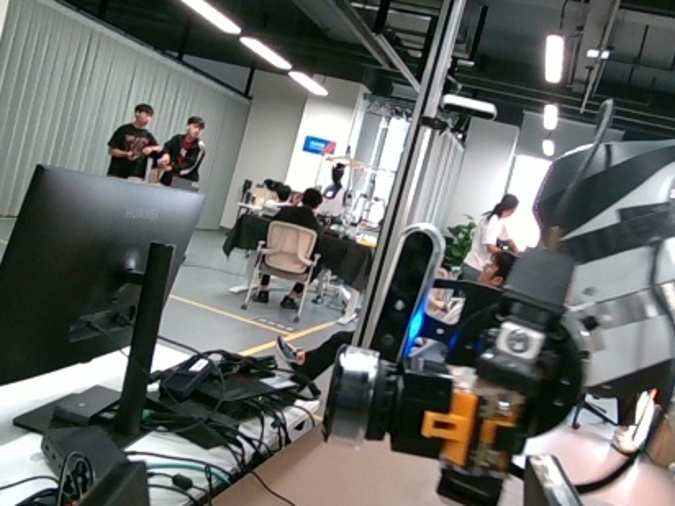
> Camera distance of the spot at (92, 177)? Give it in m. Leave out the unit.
0.924
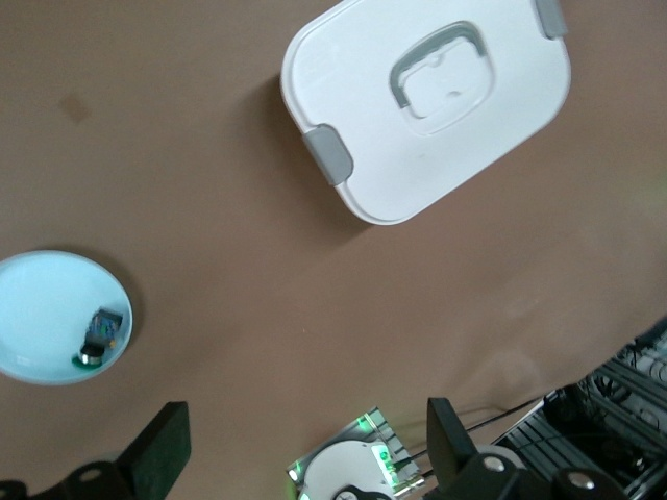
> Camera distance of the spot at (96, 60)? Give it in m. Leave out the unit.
0.481
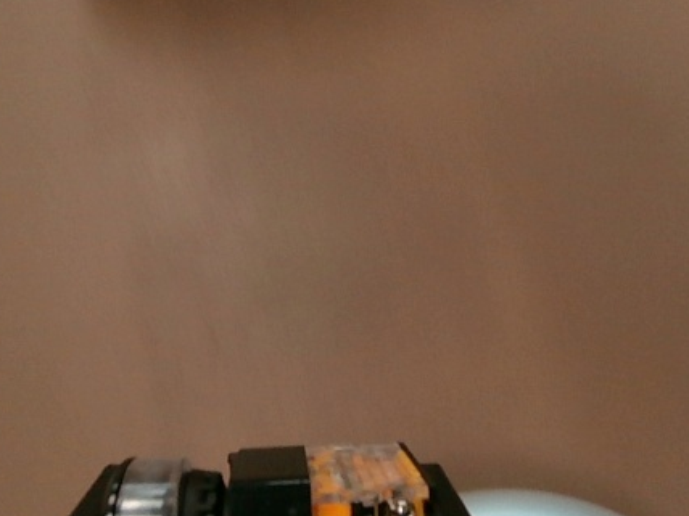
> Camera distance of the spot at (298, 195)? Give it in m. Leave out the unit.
0.272
